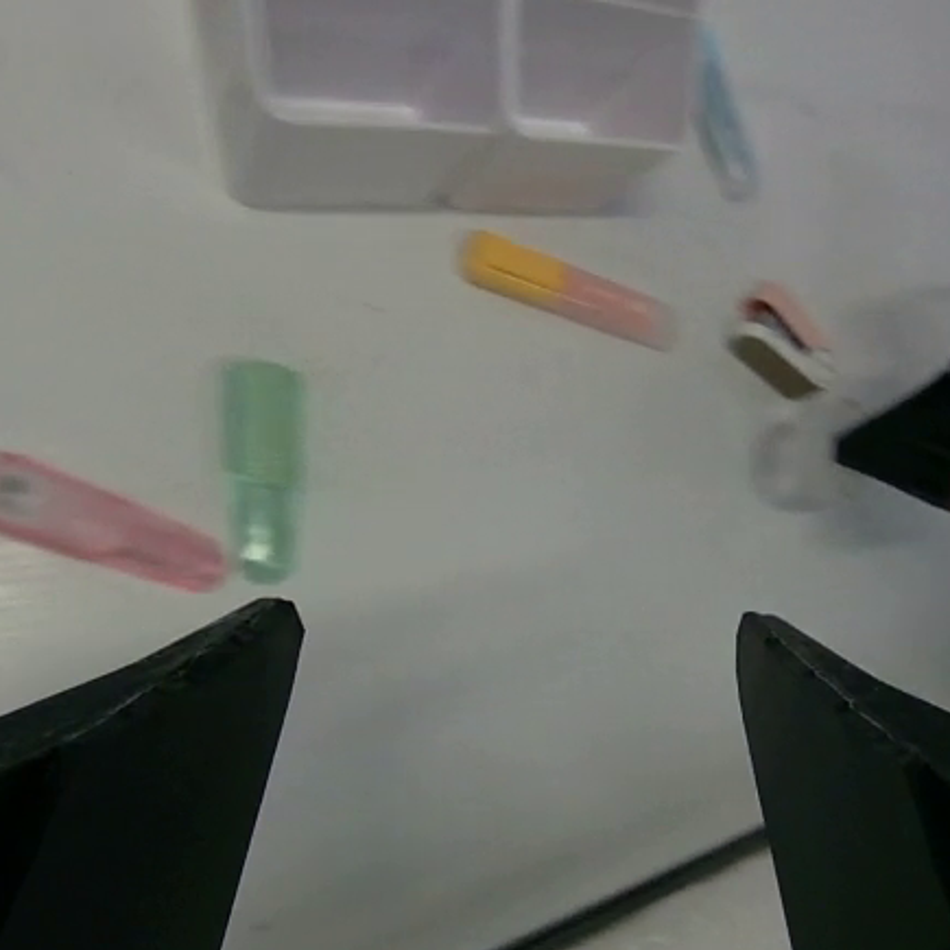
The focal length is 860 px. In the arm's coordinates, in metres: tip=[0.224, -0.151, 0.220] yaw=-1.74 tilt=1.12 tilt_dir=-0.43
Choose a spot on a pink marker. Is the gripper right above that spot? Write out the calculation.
Pink marker: pixel (25, 501)
Where the gripper would land: (278, 654)
Gap right in the picture ≈ -0.088 m
Gap up in the picture ≈ 0.048 m
Picture right, in the arm's axes = (cos(yaw), sin(yaw)) = (cos(-1.74), sin(-1.74)) = (-0.168, -0.986)
Picture up, in the arm's axes = (-sin(yaw), cos(yaw)) = (0.986, -0.168)
Move = gap right · picture right + gap up · picture up = -0.088 · (-0.168, -0.986) + 0.048 · (0.986, -0.168) = (0.062, 0.079) m
Target = tip + move = (0.224, -0.151) + (0.062, 0.079) = (0.286, -0.072) m
Length of the move = √(0.062² + 0.079²) = 0.100 m
Lined up (within 0.02 m)? 0.100 ≥ 0.02, so no
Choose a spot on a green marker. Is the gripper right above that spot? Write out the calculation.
Green marker: pixel (263, 394)
Where the gripper would land: (278, 654)
Gap right in the picture ≈ -0.014 m
Gap up in the picture ≈ 0.098 m
Picture right, in the arm's axes = (cos(yaw), sin(yaw)) = (cos(-1.74), sin(-1.74)) = (-0.168, -0.986)
Picture up, in the arm's axes = (-sin(yaw), cos(yaw)) = (0.986, -0.168)
Move = gap right · picture right + gap up · picture up = -0.014 · (-0.168, -0.986) + 0.098 · (0.986, -0.168) = (0.099, -0.003) m
Target = tip + move = (0.224, -0.151) + (0.099, -0.003) = (0.323, -0.154) m
Length of the move = √(0.099² + (-0.003)²) = 0.099 m
Lined up (within 0.02 m)? 0.099 ≥ 0.02, so no
